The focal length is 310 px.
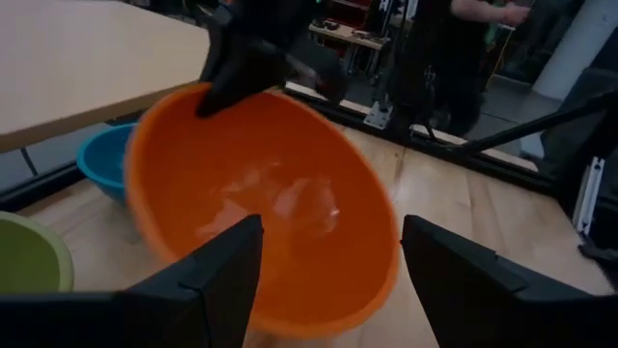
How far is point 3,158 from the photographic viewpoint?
15.86 inches

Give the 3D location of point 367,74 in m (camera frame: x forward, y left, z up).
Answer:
(3.850, -0.694, 1.263)

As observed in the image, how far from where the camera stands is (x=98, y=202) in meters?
0.387

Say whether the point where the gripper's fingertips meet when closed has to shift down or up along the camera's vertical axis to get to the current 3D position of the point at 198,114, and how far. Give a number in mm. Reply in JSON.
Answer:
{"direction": "up", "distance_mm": 72}

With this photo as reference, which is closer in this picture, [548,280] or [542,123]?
[548,280]

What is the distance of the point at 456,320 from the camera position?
0.077 m

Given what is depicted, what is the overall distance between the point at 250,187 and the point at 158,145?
3.66 inches

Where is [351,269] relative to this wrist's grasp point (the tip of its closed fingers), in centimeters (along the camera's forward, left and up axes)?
(14.4, -2.2, -5.5)

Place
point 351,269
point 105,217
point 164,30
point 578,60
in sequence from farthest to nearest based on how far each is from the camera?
point 578,60 > point 164,30 > point 105,217 > point 351,269

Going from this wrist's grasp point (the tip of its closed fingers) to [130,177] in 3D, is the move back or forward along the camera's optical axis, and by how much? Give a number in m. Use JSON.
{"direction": "forward", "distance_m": 0.076}

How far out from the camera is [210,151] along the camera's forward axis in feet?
0.926

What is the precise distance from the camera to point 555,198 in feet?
2.199

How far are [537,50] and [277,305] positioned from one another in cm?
594.6

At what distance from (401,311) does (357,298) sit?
156 millimetres

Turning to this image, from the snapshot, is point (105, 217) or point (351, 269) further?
point (105, 217)

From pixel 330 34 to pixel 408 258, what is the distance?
2.950 m

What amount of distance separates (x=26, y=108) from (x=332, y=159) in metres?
0.463

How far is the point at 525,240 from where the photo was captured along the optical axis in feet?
1.697

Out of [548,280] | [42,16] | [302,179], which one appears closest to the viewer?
[548,280]

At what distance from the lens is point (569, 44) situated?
14.543 feet

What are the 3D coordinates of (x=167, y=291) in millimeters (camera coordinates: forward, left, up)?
(56, 26, -21)

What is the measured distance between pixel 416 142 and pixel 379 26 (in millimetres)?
2639

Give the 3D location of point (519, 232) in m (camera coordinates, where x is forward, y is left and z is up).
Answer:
(0.533, -0.358, -0.095)

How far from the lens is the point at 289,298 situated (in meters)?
0.225

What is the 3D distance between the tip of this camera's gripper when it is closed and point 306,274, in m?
0.157

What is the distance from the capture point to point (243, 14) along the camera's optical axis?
24.6 cm

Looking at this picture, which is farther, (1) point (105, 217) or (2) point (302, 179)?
(1) point (105, 217)
